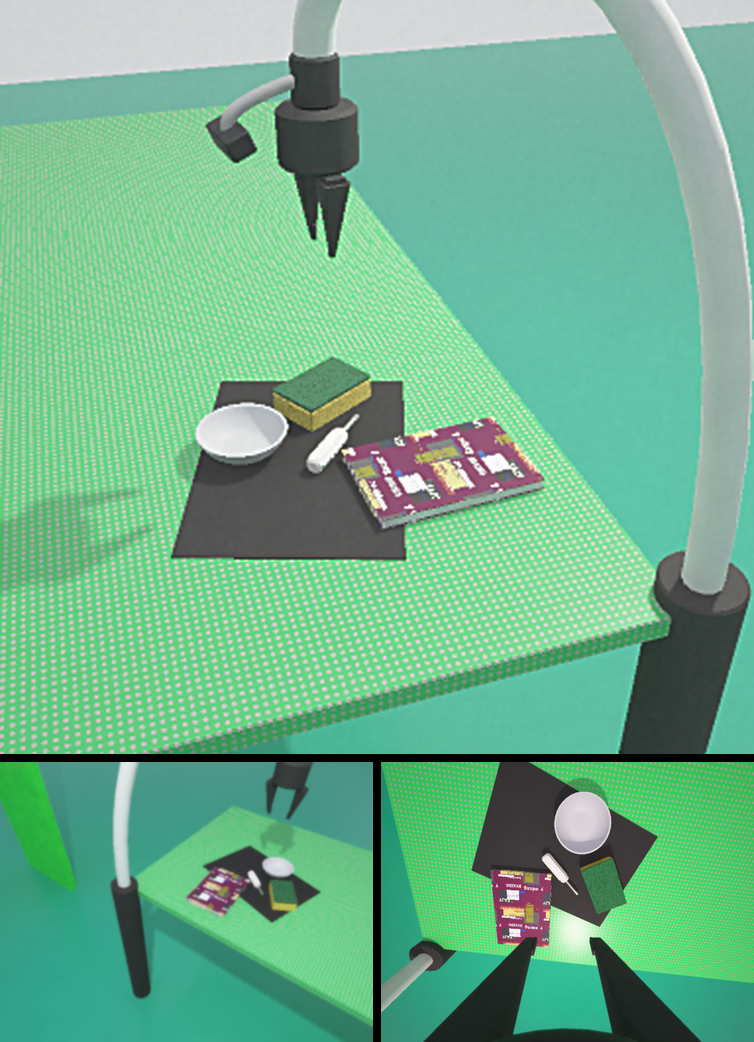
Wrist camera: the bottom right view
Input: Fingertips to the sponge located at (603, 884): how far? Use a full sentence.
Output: The distance separating the sponge located at (603, 884) from the fingertips is 24.0cm.
